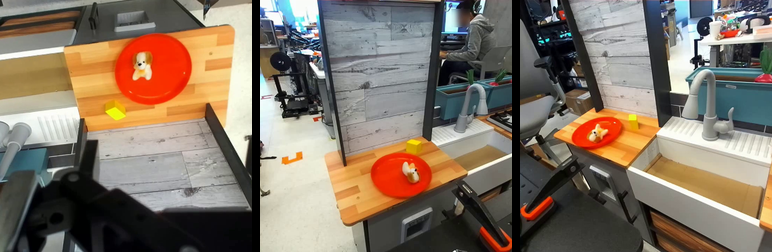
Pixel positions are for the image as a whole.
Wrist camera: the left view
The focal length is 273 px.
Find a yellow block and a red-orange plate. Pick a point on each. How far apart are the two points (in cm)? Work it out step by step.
Yellow block: pixel (115, 110), depth ~ 69.8 cm
Red-orange plate: pixel (170, 66), depth ~ 63.7 cm
Offset across the image ~ 16.7 cm
Depth offset = 69.8 - 63.7 = 6.1 cm
Distance = sqrt(offset across the image**2 + depth offset**2) = sqrt(16.7**2 + 6.1**2) = 17.8 cm
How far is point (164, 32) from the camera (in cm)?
62.0
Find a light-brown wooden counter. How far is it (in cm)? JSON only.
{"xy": [217, 60], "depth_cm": 63.3}
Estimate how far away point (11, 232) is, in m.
0.08
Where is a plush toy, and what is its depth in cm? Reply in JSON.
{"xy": [142, 66], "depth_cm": 58.7}
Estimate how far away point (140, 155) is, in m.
0.66
